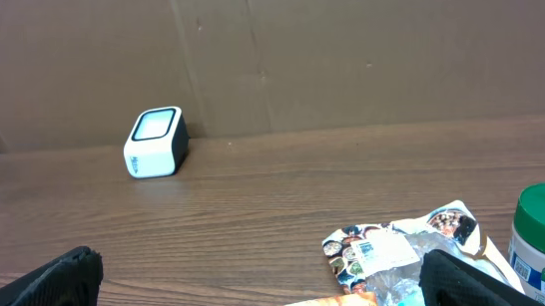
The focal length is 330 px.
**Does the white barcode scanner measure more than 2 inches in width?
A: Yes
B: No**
A

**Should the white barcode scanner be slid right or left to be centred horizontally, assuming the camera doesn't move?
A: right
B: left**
A

